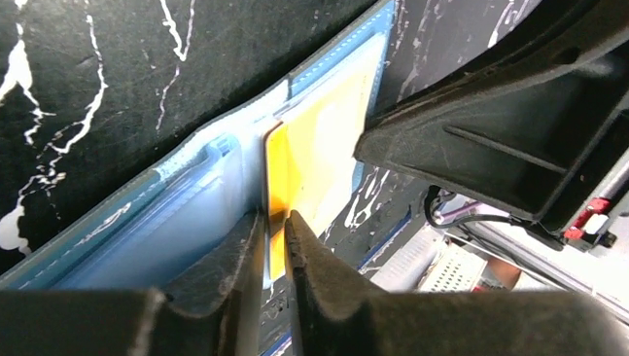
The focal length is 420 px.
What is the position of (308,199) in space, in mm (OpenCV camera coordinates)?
(-3, 8, 158)

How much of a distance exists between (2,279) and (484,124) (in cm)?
16.3

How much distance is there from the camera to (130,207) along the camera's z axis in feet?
0.299

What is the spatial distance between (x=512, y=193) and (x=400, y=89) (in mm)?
67

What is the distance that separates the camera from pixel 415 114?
6.50 inches

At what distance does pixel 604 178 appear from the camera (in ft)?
0.530

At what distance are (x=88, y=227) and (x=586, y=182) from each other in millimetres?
171

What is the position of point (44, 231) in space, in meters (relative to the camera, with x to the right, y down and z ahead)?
(-0.055, 0.011, 0.080)

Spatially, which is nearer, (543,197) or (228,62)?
(228,62)

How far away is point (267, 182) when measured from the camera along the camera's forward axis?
0.130 meters

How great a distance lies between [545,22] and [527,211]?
0.075 m

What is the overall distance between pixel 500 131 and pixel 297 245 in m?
0.110

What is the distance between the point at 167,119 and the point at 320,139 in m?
0.064

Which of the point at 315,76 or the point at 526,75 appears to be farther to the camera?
the point at 526,75

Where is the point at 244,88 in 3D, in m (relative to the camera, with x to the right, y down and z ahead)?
(-0.018, -0.024, 0.108)

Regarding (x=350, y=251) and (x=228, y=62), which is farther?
(x=350, y=251)

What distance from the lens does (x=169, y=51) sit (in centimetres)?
8.2

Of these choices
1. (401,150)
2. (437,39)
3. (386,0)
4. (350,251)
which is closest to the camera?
(386,0)

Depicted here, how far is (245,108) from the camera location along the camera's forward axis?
0.109 meters

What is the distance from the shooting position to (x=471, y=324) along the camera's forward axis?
33 millimetres

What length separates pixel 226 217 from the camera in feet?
0.396

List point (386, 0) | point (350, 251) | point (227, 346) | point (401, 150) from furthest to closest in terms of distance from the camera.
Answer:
1. point (350, 251)
2. point (401, 150)
3. point (386, 0)
4. point (227, 346)

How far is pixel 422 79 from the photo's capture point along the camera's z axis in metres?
0.224
